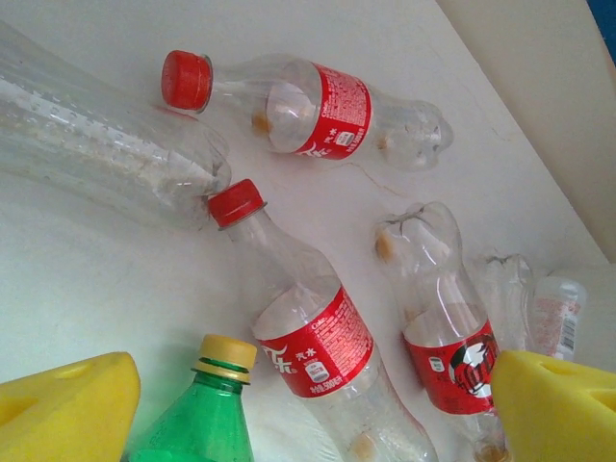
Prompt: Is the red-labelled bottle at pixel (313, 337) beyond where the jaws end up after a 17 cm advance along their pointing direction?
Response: nope

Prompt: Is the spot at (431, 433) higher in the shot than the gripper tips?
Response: nope

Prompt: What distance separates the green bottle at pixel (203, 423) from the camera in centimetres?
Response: 17.6 cm

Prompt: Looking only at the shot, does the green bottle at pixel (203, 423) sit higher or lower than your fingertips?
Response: lower

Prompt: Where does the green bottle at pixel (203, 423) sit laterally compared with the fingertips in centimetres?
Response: left: 5.1 cm

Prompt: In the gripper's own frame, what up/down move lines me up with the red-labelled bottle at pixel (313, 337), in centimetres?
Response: down: 7.0 cm

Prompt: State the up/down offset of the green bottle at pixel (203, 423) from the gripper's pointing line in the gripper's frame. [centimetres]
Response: down: 8.6 cm

